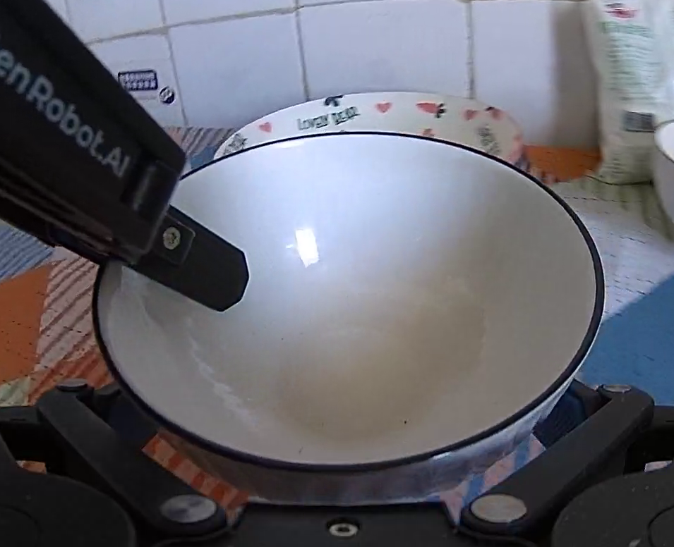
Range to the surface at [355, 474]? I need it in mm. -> Its depth is about 73 millimetres.
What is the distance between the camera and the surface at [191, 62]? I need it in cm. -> Its depth is about 49.4 centimetres.
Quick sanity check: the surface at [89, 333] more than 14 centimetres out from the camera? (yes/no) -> yes
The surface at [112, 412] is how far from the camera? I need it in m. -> I'd say 0.094 metres.
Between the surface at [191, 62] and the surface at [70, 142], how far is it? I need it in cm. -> About 48.9 centimetres.
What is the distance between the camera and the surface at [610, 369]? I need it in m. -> Roughly 0.206 metres from the viewpoint.
